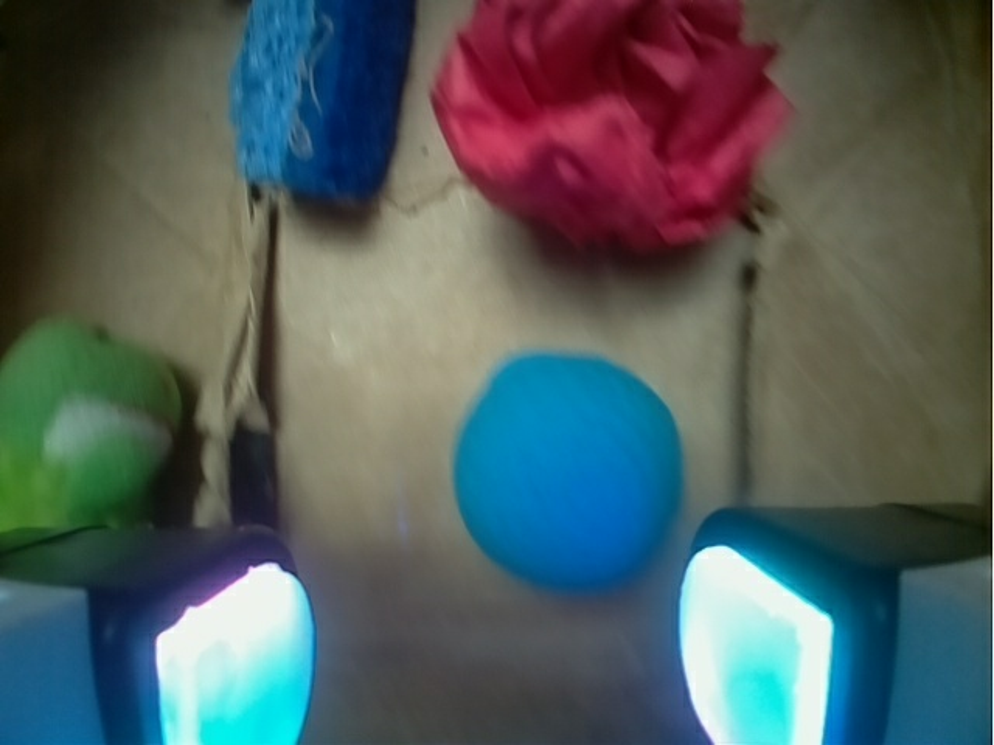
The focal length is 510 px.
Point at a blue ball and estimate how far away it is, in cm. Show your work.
Position in the image: (569, 471)
Edge pixels: (516, 575), (620, 368)
Span in the image = √((620 - 516)² + (575 - 368)²) = 232 px
Actual span ≈ 3.8 cm
Depth = focal length × actual span / span in the image = 510 × 3.8 / 232 = 8.4 cm
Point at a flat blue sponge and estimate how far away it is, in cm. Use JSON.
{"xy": [317, 93], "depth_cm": 8.9}
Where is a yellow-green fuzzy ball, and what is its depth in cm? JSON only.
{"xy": [78, 419], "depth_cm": 8.2}
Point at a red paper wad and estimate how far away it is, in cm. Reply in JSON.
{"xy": [614, 107], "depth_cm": 7.0}
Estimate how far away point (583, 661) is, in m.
0.108
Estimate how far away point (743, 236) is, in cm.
10.4
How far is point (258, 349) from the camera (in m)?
0.115
